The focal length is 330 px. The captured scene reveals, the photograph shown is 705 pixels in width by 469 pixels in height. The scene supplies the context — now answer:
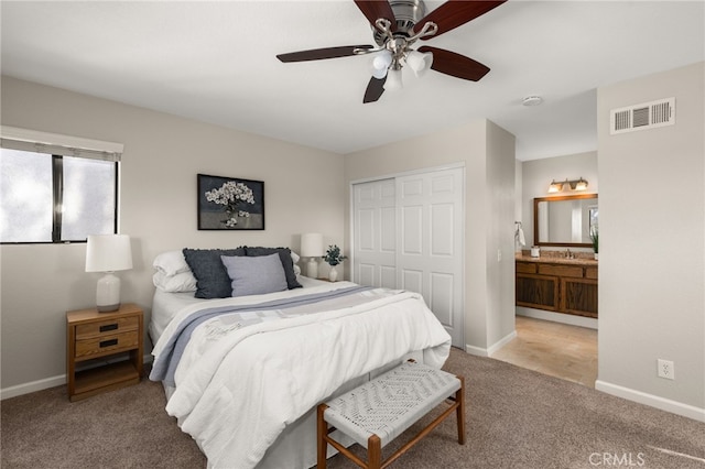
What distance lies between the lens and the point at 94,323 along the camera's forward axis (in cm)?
251

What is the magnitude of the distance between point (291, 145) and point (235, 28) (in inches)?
95.4

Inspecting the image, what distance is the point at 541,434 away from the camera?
6.85 feet

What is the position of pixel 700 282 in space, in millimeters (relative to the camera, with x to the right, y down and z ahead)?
(2419, 333, 2268)

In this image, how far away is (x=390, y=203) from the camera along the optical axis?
4.36m

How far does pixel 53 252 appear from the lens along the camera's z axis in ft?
8.80

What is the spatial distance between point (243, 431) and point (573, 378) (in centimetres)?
289

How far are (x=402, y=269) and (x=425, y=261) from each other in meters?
0.36

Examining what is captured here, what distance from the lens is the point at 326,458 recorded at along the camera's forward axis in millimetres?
1742

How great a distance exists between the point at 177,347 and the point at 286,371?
95 centimetres

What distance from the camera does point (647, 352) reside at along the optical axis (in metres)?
2.47

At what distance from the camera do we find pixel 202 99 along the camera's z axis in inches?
115

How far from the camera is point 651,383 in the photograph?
8.03ft

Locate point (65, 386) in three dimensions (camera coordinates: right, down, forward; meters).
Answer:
(-2.38, 1.26, 2.70)

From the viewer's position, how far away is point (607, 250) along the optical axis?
2631 millimetres

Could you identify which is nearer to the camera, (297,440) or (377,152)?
(297,440)

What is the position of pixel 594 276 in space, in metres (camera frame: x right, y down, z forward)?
(3.19, 0.56, 4.29)

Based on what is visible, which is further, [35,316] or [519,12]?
[35,316]

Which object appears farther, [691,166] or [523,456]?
[691,166]

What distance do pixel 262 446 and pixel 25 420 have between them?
2.01m

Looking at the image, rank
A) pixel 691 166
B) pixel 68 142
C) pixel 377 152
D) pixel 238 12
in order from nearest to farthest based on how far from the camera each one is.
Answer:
pixel 238 12, pixel 691 166, pixel 68 142, pixel 377 152

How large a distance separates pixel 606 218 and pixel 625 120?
0.77 meters

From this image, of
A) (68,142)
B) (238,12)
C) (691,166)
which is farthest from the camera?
(68,142)
